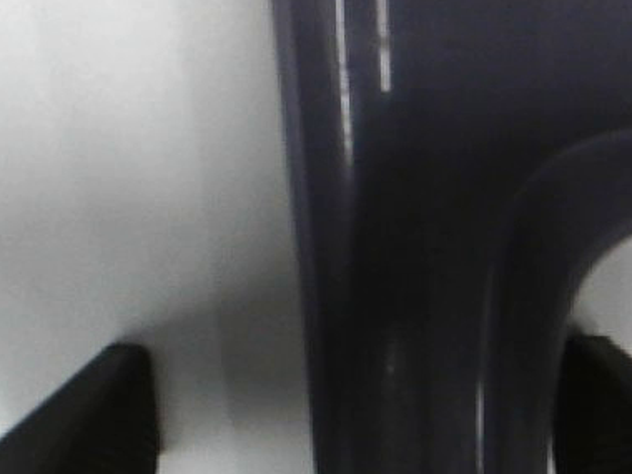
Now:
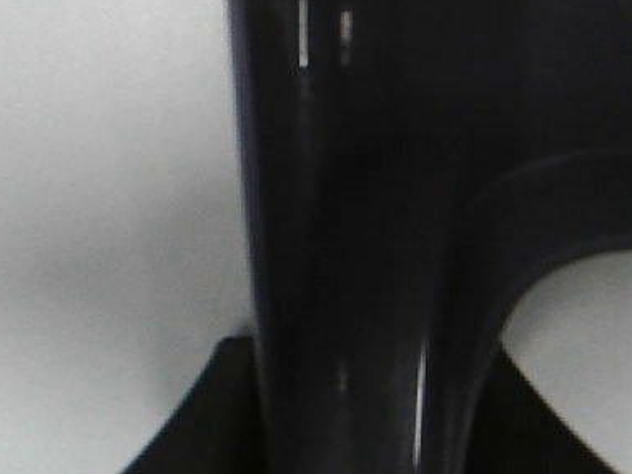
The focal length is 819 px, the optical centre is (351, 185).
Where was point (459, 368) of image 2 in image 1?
on the gripper
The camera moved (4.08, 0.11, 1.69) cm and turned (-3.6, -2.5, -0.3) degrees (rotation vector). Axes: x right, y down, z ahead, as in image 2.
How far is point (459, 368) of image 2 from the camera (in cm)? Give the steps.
Match in image 1: it moves with the camera, so can't triangulate
Estimated depth ~ 10.8 cm
